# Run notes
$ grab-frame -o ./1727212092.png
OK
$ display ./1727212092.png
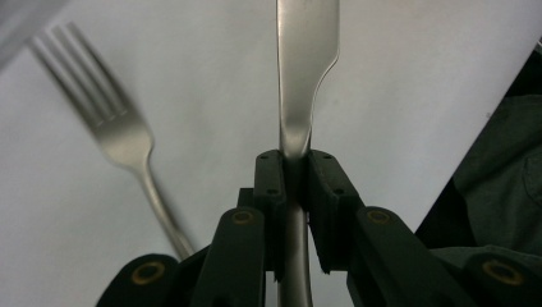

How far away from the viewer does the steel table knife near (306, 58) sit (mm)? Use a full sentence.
In this image, the depth of the steel table knife near (306, 58) is roughly 86 millimetres.

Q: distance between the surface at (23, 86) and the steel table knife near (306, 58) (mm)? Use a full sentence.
The distance of the surface at (23, 86) from the steel table knife near (306, 58) is about 130 millimetres.

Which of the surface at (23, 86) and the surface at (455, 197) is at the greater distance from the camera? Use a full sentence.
Comparing the surface at (23, 86) with the surface at (455, 197), the object at greater depth is the surface at (455, 197).

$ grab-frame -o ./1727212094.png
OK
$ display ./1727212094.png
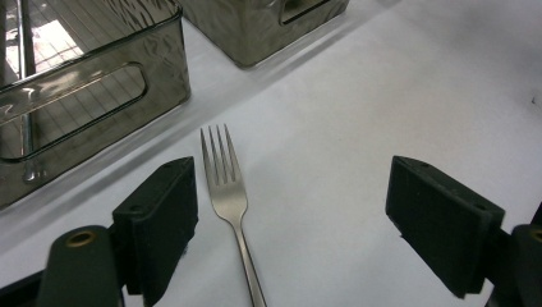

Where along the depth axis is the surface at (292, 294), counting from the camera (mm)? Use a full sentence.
The distance between the camera and the surface at (292, 294) comes out to 167 millimetres.

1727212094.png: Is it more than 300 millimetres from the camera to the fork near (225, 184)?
no

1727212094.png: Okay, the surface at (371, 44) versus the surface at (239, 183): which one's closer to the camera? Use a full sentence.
Looking at the surface at (371, 44) and the surface at (239, 183), what sits nearer the lens is the surface at (239, 183).

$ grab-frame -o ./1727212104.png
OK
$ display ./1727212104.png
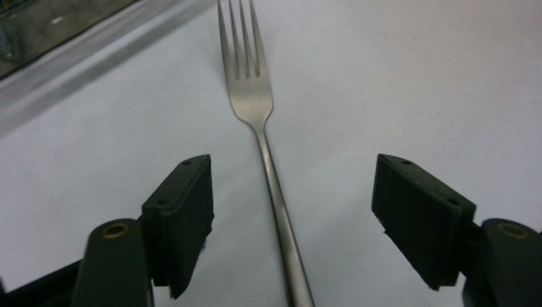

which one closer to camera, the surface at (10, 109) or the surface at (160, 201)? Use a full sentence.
Of the surface at (10, 109) and the surface at (160, 201), the one in front from the camera's view is the surface at (160, 201).

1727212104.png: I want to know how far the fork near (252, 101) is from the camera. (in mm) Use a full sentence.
The camera sees the fork near (252, 101) at a depth of 155 millimetres.

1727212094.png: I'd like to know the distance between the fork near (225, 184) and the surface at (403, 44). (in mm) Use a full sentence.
A string stretched from the fork near (225, 184) to the surface at (403, 44) would measure 237 millimetres.

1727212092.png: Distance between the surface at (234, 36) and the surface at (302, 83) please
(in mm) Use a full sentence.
The distance of the surface at (234, 36) from the surface at (302, 83) is about 77 millimetres.

